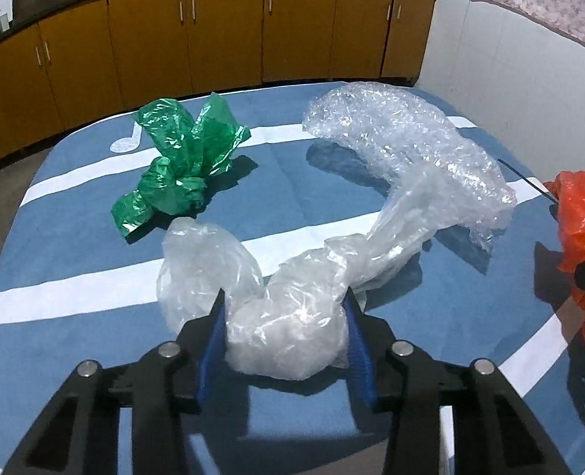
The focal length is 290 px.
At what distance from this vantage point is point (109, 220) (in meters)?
0.176

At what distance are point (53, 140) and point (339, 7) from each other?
176.3 cm

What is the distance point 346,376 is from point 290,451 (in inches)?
1.75

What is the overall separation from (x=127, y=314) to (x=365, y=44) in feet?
5.947

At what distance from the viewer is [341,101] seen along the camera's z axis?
7.82 inches

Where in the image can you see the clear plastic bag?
(288,294)

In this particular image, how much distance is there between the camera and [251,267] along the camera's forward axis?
0.394 ft

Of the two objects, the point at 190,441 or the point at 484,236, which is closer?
the point at 190,441

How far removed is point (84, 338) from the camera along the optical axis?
120 millimetres

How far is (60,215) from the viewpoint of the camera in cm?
17.6

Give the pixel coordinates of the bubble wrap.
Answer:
[405, 141]

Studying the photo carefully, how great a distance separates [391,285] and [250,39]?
57.97 inches

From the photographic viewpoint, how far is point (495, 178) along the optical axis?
5.65 inches

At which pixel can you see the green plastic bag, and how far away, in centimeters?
(181,164), 17.4 centimeters

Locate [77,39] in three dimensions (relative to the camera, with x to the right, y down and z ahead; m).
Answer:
(-0.995, -0.906, 0.790)

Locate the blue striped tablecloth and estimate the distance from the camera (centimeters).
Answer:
(79, 248), 15.8 centimeters

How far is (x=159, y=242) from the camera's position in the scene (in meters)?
0.166

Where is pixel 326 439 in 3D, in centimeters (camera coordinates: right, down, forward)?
(1.5, 8.9, 10.2)

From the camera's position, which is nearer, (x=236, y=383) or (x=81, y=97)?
(x=236, y=383)

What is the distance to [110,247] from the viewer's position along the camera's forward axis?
161 mm
